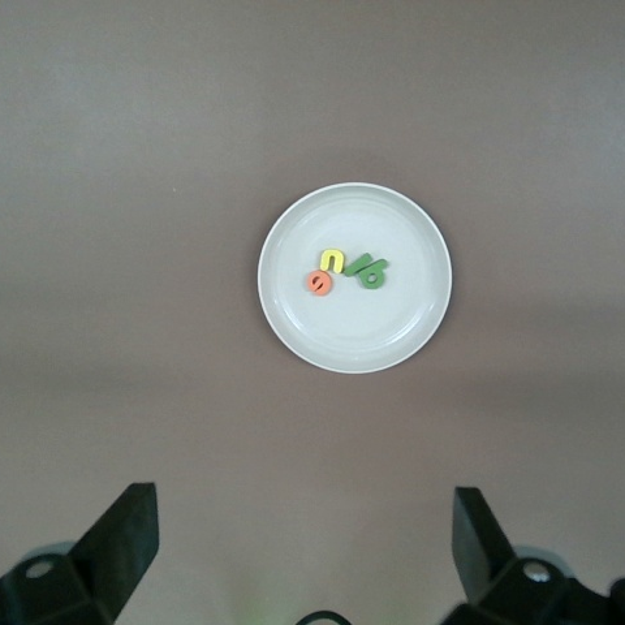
To aim at the plate located at (405, 319), where should the TCP go, across and up or down? I need it in centimetres.

Right: 8.2 cm / up: 1.0 cm

Depth to the plate located at (405, 319), please. I need it in centimetres.

Approx. 54.4 cm

